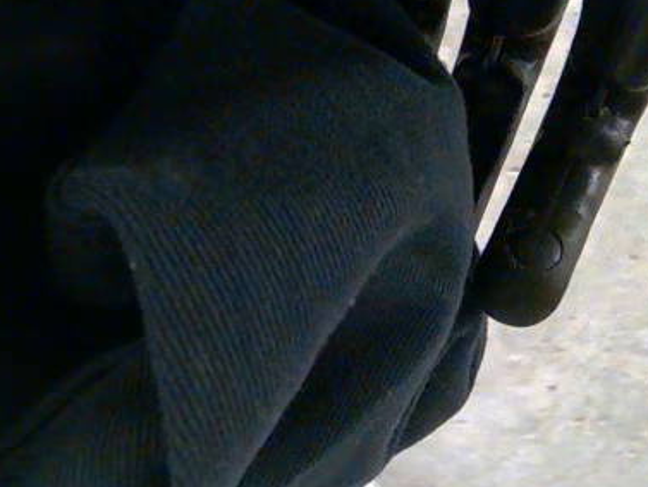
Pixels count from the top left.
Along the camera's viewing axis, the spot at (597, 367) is 55 cm out.
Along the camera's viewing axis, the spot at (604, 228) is 53 cm out.
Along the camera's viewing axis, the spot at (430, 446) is 53 cm out.
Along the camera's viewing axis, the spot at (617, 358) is 55 cm out.
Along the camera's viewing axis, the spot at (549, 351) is 54 cm out.
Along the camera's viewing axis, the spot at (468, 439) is 54 cm out.
